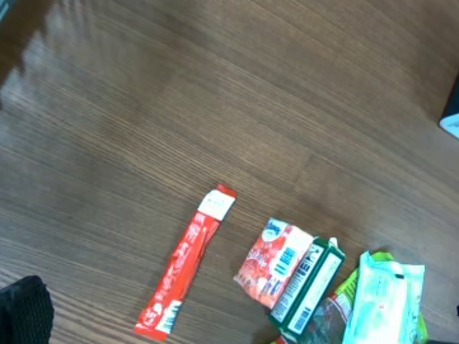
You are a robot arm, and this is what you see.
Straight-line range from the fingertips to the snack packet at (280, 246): 282mm.
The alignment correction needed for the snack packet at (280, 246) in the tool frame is 20mm to the right and 168mm down.
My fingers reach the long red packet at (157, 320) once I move 91mm to the left, 230mm down and 197mm forward.
